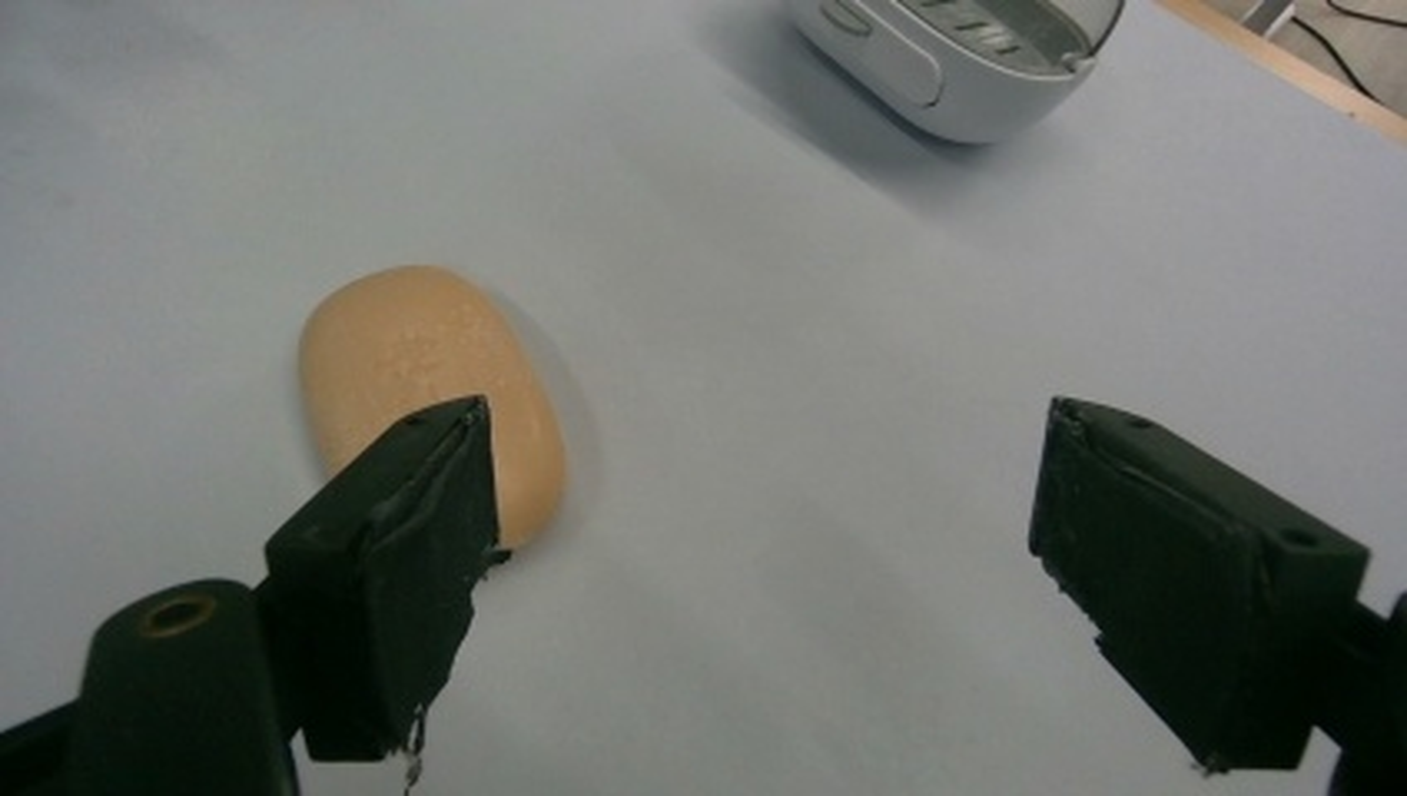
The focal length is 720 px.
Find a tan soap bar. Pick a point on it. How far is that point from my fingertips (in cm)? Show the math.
Where the fingertips would meet: pixel (759, 439), depth ≈ 11.2 cm
Tan soap bar: pixel (413, 346), depth ≈ 19.1 cm
Forward = object depth − fingertip depth = 19.1 − 11.2 = 7.9 cm
Right of the fingertips ≈ -8.5 cm
Down from the fingertips ≈ -2.0 cm
Distance = √(forward² + right² + down²) = √(7.9² + (-8.5)² + (-2.0)²) = 11.8 cm
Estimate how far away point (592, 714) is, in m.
0.178
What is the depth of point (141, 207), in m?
0.230
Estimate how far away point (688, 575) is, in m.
0.196
